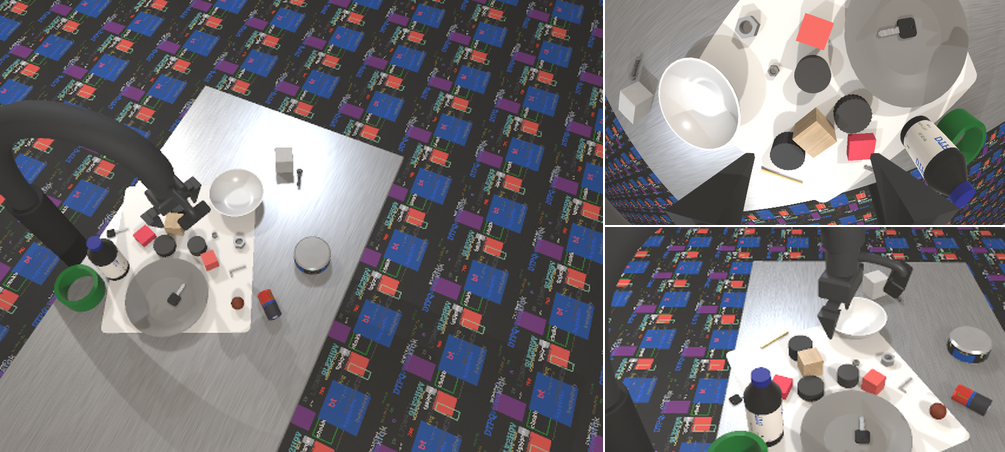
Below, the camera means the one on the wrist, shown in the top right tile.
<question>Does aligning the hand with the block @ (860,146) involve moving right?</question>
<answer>yes</answer>
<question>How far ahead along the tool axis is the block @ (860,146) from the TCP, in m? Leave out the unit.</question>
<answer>0.114</answer>
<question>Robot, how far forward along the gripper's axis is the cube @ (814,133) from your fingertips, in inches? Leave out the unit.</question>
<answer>3.7</answer>
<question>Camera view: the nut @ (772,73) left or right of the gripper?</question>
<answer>left</answer>
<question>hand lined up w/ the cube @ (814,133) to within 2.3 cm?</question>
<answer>no</answer>
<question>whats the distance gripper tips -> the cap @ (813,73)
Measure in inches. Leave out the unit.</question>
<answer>4.5</answer>
